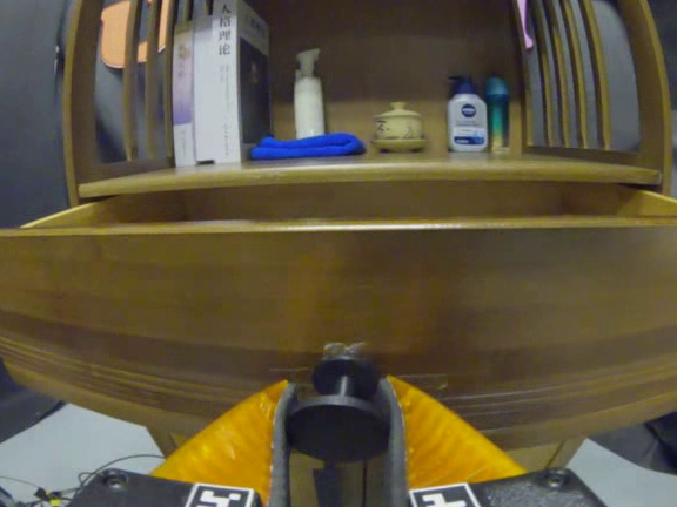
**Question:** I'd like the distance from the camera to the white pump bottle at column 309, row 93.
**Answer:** about 0.520 metres

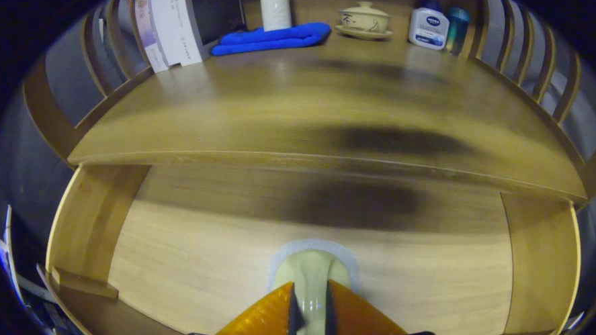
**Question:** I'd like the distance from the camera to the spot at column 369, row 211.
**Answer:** about 0.183 metres

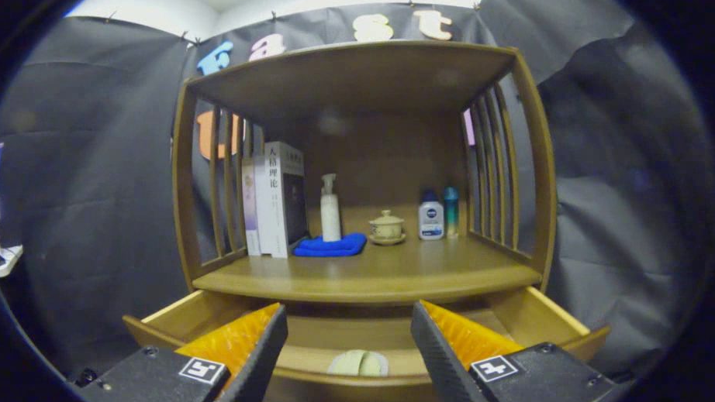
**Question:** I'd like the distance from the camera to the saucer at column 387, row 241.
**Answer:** about 0.559 metres

